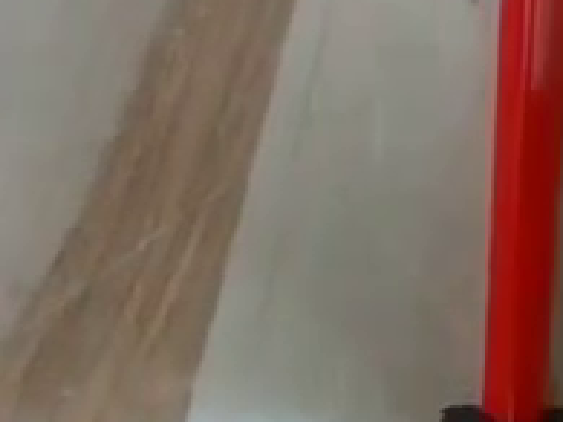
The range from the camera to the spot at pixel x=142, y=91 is 4 in.
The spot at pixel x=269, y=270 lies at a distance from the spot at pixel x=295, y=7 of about 1 in.
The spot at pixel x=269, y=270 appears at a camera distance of 4 in.
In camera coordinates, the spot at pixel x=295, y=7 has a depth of 4 in.
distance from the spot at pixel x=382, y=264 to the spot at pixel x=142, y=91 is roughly 1 in
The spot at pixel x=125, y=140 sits 4 in from the camera.
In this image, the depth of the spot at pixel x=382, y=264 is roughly 4 in.
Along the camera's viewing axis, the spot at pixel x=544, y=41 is 3 in out.
